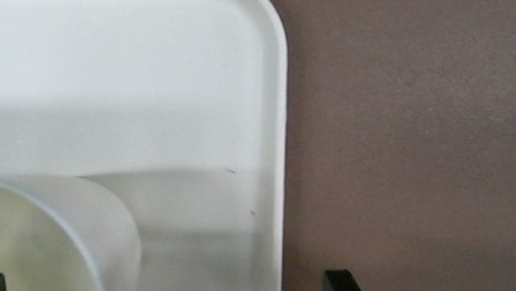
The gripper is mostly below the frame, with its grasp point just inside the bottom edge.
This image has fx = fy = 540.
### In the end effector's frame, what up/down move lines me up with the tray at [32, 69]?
5.9 centimetres up

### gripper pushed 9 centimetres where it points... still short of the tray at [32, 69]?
No

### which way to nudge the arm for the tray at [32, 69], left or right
Left

